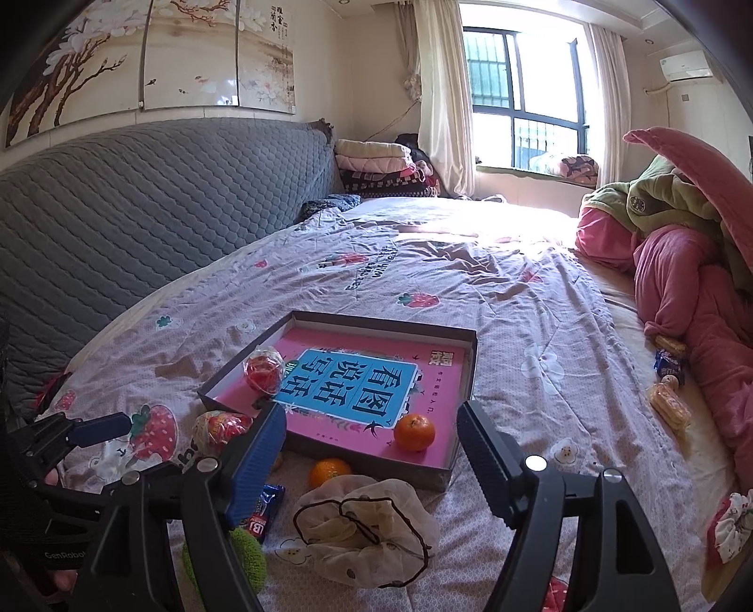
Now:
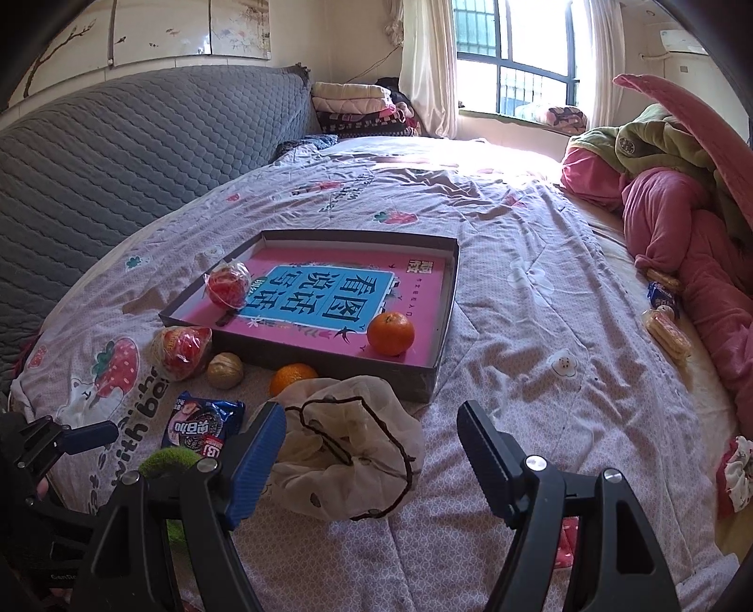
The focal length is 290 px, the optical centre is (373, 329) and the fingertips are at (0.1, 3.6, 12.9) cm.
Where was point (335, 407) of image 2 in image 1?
[368, 503]
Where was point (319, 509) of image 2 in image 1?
[353, 579]
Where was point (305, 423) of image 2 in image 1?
[343, 513]
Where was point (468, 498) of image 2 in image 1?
[472, 571]
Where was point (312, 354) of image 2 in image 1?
[346, 452]
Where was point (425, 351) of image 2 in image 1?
[443, 446]
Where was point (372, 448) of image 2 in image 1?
[398, 537]
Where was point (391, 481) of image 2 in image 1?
[411, 561]
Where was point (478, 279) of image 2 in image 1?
[494, 369]
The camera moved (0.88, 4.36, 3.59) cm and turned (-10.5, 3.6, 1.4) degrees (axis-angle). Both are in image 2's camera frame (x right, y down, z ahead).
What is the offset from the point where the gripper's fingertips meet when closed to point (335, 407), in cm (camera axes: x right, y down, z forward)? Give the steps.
Match in image 1: (368, 503)
Lens distortion: too large to triangulate
Estimated depth ≈ 15.8 cm
Right of the camera ≈ -2.2 cm
Down from the camera ≈ 4.4 cm
From the fingertips = (right, down, depth) - fingertips = (-2.2, 4.4, 15.8) - (0.1, 3.6, 12.9) = (-2.3, 0.8, 2.9) cm
Between the fingers? no
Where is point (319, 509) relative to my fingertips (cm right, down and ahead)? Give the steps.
Match in image 1: (353, 579)
Lens distortion: too large to triangulate
Estimated depth ≈ 12.5 cm
Right of the camera ≈ -2.8 cm
Down from the camera ≈ 9.1 cm
From the fingertips = (right, down, depth) - fingertips = (-2.8, 9.1, 12.5) - (0.1, 3.6, 12.9) = (-2.9, 5.5, -0.4) cm
Between the fingers? no
